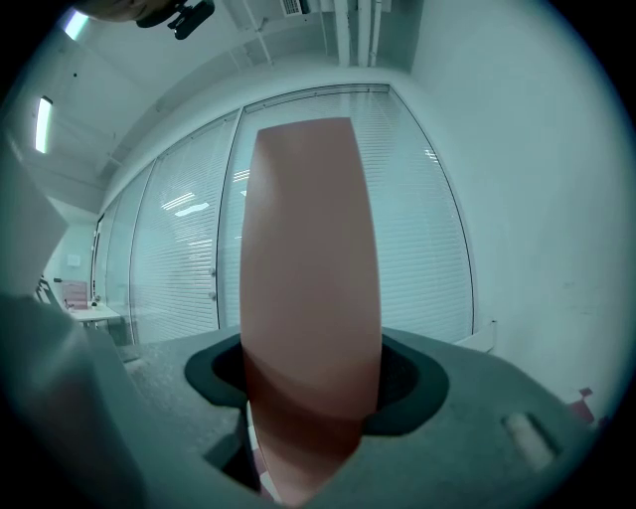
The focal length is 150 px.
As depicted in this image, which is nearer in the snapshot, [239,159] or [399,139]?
[399,139]

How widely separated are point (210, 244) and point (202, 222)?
0.147 meters

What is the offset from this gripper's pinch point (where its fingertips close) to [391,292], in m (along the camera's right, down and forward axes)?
(0.278, 0.102, 0.396)

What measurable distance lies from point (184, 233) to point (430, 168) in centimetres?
130.3

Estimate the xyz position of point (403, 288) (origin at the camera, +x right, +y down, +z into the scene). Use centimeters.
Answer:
(32.0, 14.2, 49.6)

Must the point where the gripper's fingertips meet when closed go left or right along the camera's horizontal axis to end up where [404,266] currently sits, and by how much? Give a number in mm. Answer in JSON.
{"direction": "right", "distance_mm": 335}

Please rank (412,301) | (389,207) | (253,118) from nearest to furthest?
(412,301) < (389,207) < (253,118)

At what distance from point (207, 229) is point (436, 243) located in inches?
40.47

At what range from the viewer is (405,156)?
575 millimetres

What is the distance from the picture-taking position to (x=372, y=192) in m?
0.579

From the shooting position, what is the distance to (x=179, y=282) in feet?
2.083

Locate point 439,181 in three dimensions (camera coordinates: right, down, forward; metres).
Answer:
(0.553, -0.308, 0.527)

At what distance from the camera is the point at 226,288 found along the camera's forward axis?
1.978ft

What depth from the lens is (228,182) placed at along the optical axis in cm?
68.5

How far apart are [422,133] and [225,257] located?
117.8 centimetres

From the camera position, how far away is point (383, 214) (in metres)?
0.554

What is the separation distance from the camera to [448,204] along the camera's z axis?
0.506 m

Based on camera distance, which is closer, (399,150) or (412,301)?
(412,301)

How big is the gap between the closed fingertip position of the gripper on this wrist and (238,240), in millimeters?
628

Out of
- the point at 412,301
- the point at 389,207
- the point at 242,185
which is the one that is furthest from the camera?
the point at 242,185

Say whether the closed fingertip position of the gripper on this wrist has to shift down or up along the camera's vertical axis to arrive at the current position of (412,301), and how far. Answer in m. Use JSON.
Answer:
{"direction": "down", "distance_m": 0.137}

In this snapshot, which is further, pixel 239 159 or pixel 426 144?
pixel 239 159

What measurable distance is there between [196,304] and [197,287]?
0.085m

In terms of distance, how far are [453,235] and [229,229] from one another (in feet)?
3.210

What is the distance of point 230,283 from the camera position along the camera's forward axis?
60.3 centimetres

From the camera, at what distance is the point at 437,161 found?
1.774ft

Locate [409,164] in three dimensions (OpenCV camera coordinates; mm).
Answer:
(426, -391, 566)
